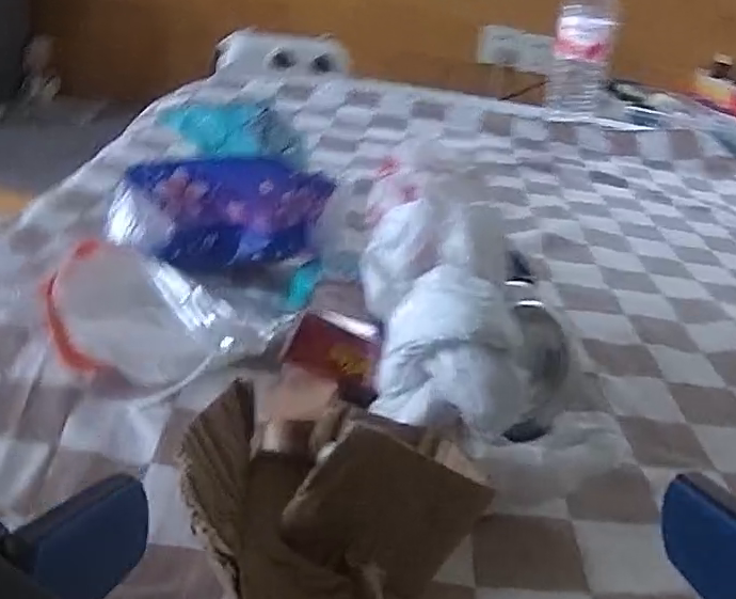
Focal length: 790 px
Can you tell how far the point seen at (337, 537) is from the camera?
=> The camera is 197mm from the point seen at (337, 537).
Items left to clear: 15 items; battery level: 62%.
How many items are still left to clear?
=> There are 15 items left to clear.
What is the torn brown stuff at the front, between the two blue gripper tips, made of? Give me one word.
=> Cardboard
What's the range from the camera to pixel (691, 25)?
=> Roughly 1607mm.
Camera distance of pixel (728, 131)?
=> The depth is 1350mm.
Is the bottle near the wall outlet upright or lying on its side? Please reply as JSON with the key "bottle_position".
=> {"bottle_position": "upright"}
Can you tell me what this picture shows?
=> A blurry view of a checkered cloth surface strewn with plastic packaging, a crumpled white bag, brown cardboard and other clutter, with a bottle at the back near a wall.
